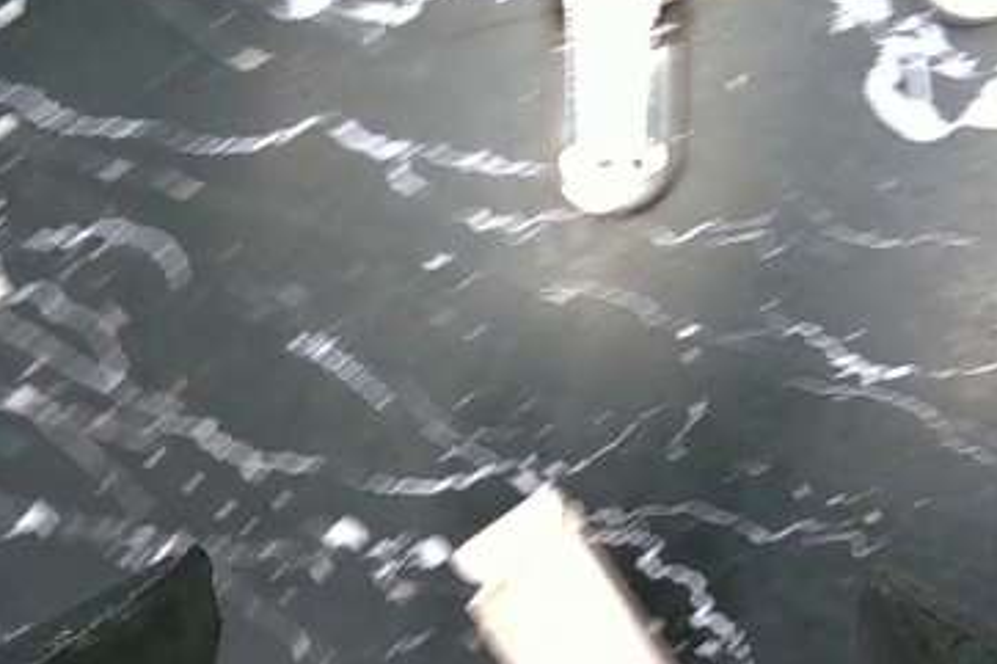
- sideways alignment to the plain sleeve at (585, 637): 11 millimetres right.
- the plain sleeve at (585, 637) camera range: 243 millimetres.
